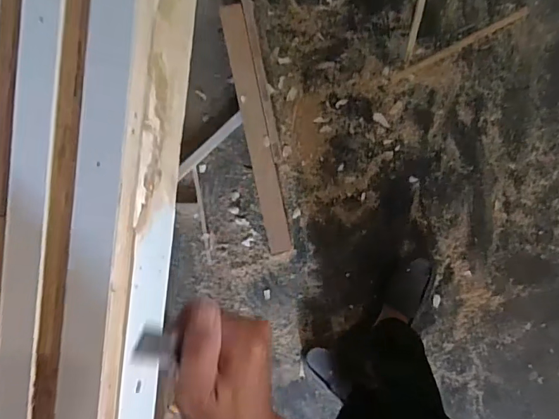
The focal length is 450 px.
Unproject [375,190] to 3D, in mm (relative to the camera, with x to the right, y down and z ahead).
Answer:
(230, -45, 1038)

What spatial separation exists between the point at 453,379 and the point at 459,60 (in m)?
0.751

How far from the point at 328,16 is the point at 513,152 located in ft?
1.721

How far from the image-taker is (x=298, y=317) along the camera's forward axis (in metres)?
1.074

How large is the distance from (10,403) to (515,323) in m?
1.064

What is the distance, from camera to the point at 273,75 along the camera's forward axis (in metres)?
1.037

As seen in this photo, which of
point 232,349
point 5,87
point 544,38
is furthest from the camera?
point 544,38

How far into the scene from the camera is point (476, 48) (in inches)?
38.22

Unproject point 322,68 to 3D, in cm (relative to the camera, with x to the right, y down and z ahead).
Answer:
(10.2, -32.6, 102.1)

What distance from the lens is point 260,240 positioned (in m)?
1.063

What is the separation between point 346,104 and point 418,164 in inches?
8.60

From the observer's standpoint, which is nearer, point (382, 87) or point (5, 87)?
point (5, 87)

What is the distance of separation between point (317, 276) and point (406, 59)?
0.546m

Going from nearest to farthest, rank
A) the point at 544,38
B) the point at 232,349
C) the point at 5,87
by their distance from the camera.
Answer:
the point at 5,87, the point at 232,349, the point at 544,38

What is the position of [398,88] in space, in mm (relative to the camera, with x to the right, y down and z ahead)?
(275, -277, 1000)

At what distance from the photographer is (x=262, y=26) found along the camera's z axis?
1.028 metres

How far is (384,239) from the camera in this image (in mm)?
1042

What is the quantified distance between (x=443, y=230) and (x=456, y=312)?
198 mm

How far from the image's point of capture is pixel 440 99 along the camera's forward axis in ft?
3.222

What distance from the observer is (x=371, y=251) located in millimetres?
1048

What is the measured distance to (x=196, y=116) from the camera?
1.065 m

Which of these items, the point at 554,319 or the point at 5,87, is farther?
the point at 554,319
